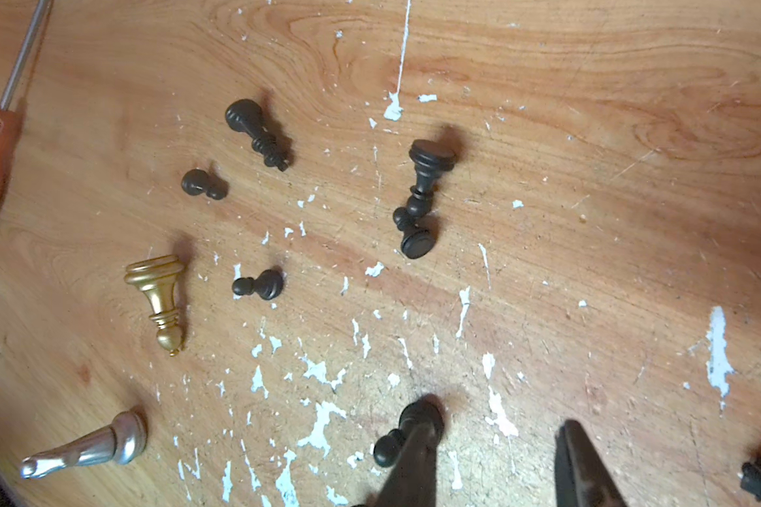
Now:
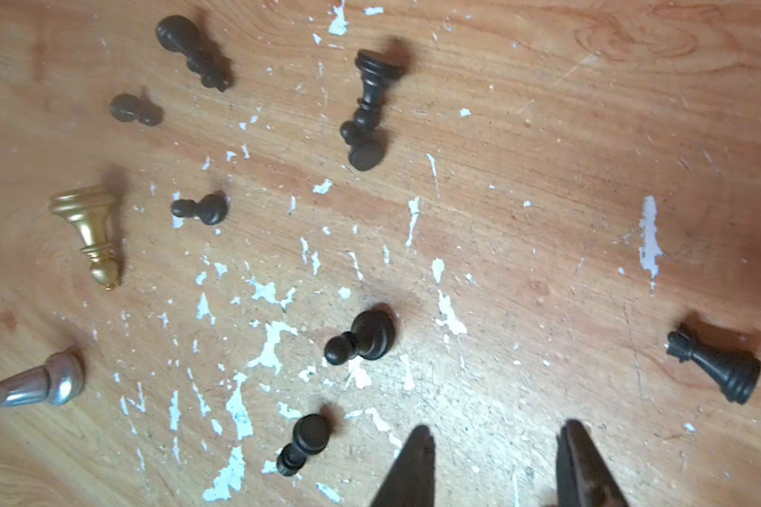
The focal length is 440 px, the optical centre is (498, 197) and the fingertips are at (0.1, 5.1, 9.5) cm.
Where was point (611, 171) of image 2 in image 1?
[673, 276]
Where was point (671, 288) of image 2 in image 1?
[744, 410]
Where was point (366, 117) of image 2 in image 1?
[419, 205]
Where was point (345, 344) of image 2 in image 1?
[393, 444]
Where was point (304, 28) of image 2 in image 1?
[360, 112]
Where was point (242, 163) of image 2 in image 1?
[299, 240]
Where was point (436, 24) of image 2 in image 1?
[488, 113]
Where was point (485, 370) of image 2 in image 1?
[537, 479]
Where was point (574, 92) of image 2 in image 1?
[632, 189]
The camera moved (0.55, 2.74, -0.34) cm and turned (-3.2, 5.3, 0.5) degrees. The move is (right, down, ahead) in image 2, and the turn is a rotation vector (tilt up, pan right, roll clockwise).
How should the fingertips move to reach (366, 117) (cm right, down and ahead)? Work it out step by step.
Match in image 1: (419, 205)
Lens distortion: small, but non-square pixels can throw off triangulation
Depth ≈ 20.4 cm
Right of the camera ≈ -6.1 cm
Down from the camera ≈ -3.4 cm
From the fingertips = (right, down, depth) - fingertips = (-6.1, -3.4, 20.4) - (0.1, 5.1, 9.5) = (-6.2, -8.5, 10.9) cm
Is that point where the fingertips would close? no
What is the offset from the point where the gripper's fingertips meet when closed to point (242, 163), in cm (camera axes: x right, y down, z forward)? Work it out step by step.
Match in image 1: (299, 240)
Lens distortion: small, but non-square pixels can throw off triangulation
Depth ≈ 23.8 cm
Right of the camera = (x - centre x) · depth / focal length = (242 - 498) · 23.8 / 440 = -13.8 cm
Down from the camera = (y - centre y) · depth / focal length = (163 - 197) · 23.8 / 440 = -1.8 cm
From the fingertips = (right, down, depth) - fingertips = (-13.8, -1.8, 23.8) - (0.1, 5.1, 9.5) = (-13.9, -6.9, 14.3) cm
Is that point where the fingertips would close? no
